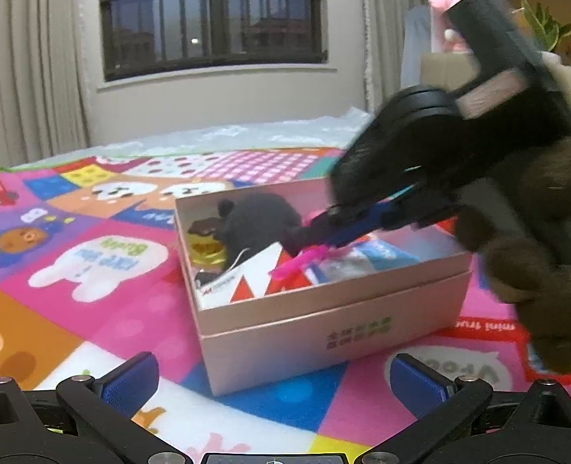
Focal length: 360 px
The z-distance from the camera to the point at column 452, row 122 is 13.8 centimeters.
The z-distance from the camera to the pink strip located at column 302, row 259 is 25.5 centimeters.
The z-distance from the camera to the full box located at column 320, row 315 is 20.7 centimeters.
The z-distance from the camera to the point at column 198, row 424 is 18.6 centimeters.
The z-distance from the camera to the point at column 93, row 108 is 177.0 centimeters.
